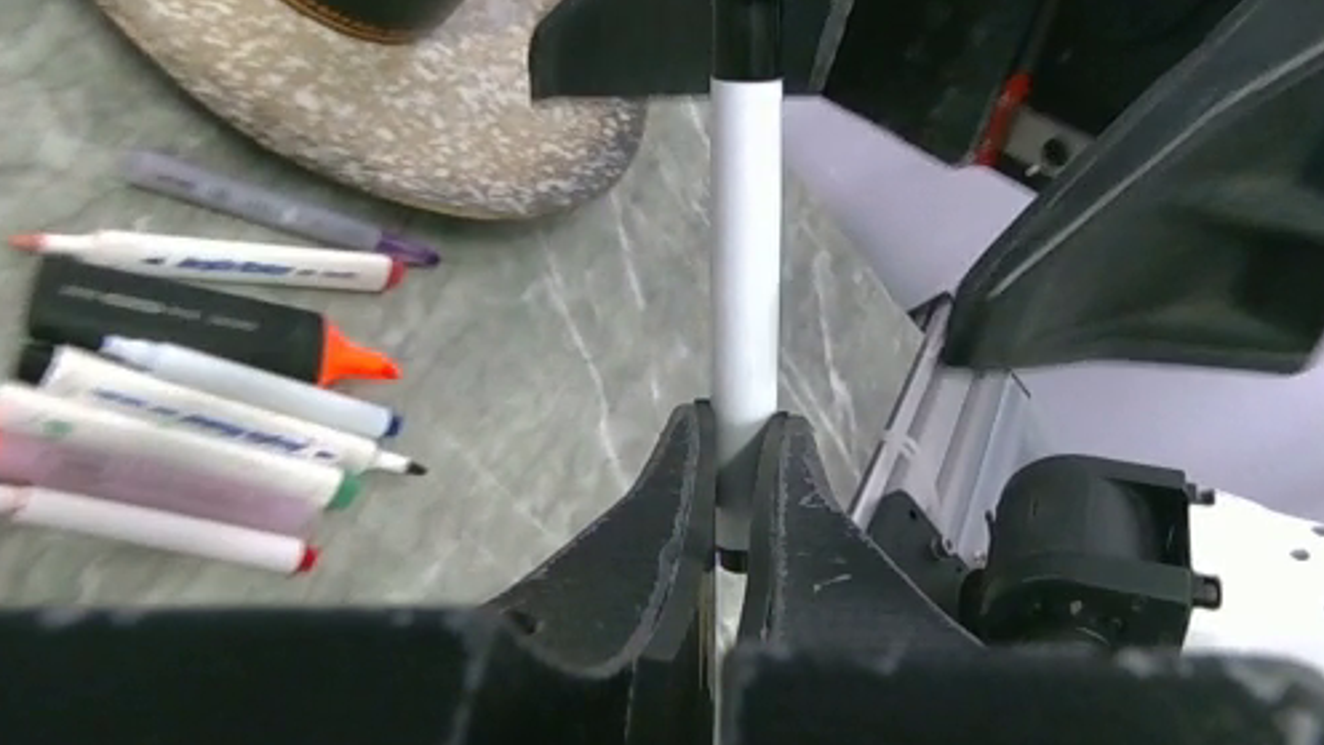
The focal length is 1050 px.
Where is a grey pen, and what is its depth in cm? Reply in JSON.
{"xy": [153, 172], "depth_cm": 30.5}
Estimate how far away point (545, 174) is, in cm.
42.8
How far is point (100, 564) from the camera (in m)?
0.257
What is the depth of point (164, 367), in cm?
27.5
